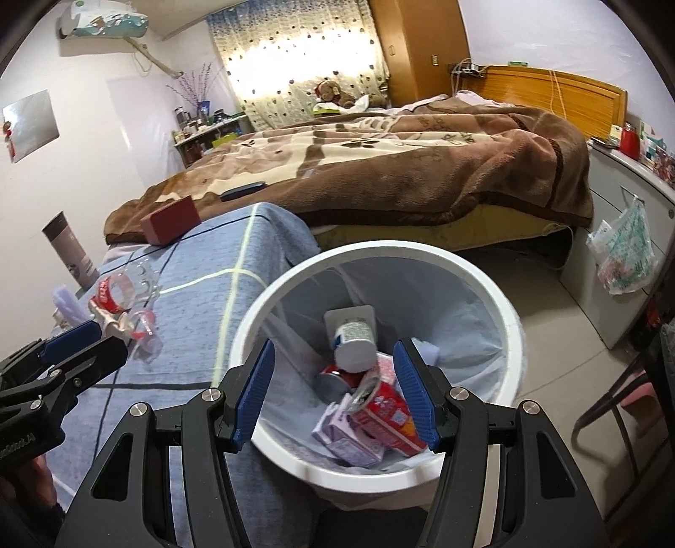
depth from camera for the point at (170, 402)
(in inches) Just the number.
7.1
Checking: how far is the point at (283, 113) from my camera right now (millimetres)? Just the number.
2201
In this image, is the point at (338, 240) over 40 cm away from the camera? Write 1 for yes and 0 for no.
1
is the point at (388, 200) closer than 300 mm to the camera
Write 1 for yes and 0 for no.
0
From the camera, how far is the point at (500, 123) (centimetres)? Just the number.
66.4
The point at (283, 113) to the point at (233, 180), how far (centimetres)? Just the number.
189.7
